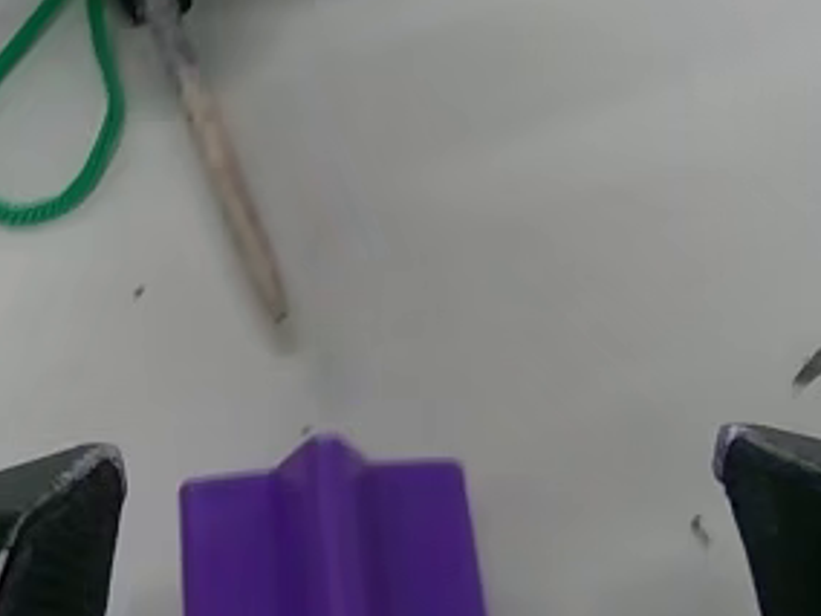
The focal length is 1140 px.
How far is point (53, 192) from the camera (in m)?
0.166
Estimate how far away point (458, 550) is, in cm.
11.9
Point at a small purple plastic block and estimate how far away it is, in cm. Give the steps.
Pixel: (331, 579)
Edges: (186, 602), (477, 584)
Apparent size = √((477 - 186)² + (602 - 584)²) = 292 px
Physical size ≈ 3.0 cm
Depth = focal length × physical size / apparent size = 1140 × 3.0 / 292 = 11.7 cm
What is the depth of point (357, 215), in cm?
16.4
